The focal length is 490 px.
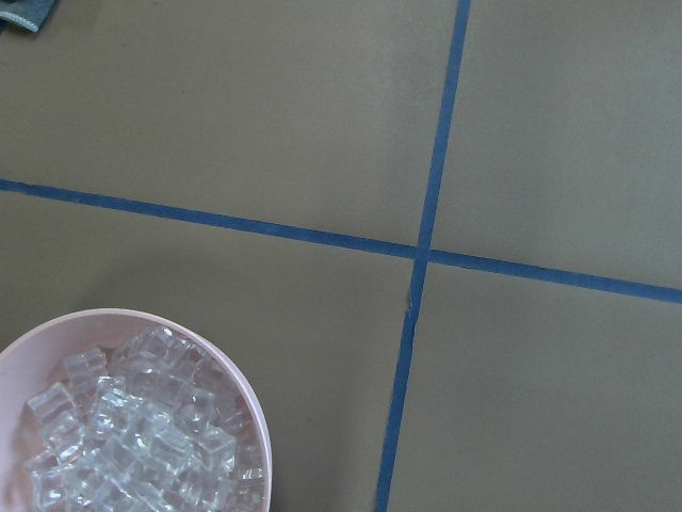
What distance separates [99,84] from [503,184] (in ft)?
1.16

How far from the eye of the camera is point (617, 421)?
35.9cm

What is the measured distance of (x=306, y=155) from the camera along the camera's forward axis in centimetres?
40.3

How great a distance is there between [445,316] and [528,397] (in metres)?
0.08

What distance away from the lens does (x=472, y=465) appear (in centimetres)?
36.4

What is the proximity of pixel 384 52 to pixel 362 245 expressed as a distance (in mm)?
162

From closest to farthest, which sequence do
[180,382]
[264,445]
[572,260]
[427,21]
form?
[264,445], [180,382], [572,260], [427,21]

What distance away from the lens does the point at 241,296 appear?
0.39m

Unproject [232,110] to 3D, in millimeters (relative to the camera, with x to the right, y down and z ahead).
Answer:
(-92, -121, 414)

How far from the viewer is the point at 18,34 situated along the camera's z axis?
44.0 centimetres

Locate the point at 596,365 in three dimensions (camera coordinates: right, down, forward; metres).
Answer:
(0.188, 0.082, 0.365)

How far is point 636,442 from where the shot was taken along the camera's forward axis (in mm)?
357

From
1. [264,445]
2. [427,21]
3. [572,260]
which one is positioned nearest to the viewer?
[264,445]

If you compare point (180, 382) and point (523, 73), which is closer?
point (180, 382)

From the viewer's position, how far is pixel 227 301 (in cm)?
39.4

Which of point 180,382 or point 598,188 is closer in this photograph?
point 180,382

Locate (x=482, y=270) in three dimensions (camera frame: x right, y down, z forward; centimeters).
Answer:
(10.8, 1.2, 38.0)

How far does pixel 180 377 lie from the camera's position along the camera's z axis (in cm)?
33.7

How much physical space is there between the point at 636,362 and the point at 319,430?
242 mm

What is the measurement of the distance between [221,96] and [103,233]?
0.15m

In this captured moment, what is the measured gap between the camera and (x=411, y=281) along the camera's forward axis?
0.38m

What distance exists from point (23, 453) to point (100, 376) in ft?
0.25

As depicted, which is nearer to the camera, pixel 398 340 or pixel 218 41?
pixel 398 340
